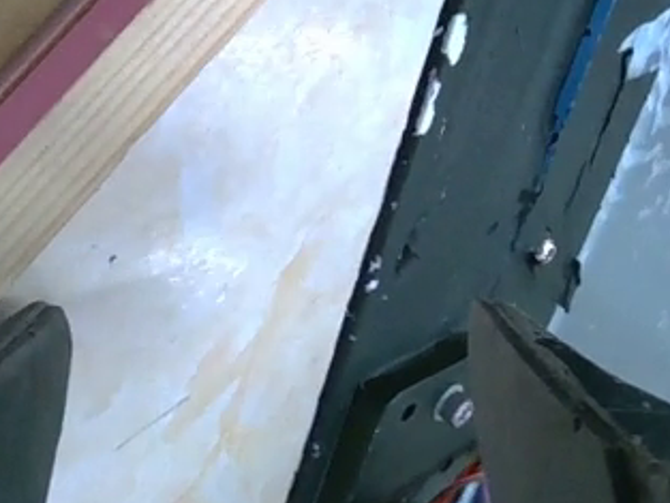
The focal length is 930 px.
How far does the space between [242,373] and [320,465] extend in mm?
67

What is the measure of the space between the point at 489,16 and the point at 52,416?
12.9 cm

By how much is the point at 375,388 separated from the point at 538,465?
140 millimetres

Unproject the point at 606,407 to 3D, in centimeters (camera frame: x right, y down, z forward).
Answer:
(2.9, 1.7, 10.5)

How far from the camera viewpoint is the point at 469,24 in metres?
0.205

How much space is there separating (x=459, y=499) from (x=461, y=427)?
47 millimetres

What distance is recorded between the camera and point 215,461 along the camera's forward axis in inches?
8.71

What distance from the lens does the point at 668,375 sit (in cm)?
53.1

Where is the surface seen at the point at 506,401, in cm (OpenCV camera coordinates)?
(2.4, 2.1, 13.5)

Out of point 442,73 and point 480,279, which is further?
point 480,279

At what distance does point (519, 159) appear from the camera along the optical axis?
10.03 inches

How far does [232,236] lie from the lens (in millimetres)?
181

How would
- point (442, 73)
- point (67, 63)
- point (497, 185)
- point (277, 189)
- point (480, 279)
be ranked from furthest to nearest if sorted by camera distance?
point (480, 279), point (497, 185), point (442, 73), point (277, 189), point (67, 63)

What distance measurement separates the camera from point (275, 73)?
0.166 meters

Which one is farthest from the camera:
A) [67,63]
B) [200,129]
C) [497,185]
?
[497,185]

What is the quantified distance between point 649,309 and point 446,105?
24.8 cm

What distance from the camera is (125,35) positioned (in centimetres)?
11.9

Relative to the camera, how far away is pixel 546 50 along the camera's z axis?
0.772ft

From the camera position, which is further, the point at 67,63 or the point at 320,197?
the point at 320,197

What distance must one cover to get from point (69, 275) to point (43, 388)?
0.022 m

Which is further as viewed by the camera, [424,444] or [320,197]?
[424,444]

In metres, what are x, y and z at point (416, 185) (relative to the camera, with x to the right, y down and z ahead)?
(0.019, -0.016, 0.224)

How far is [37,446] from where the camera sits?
13.6 centimetres
